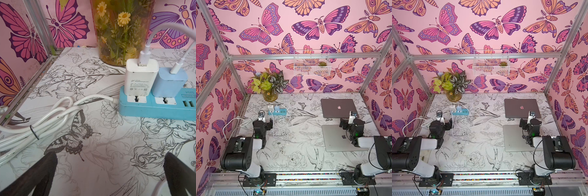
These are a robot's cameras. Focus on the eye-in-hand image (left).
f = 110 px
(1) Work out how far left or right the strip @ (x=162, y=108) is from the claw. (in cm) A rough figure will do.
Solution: Right: 9 cm.
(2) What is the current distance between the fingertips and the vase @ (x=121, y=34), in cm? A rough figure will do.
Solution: 25 cm.
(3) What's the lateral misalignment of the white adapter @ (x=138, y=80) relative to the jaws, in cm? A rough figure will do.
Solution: Right: 4 cm.
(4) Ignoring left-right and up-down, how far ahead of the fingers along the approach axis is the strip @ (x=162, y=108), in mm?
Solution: 97 mm.
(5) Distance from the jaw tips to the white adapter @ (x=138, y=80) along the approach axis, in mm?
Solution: 102 mm.
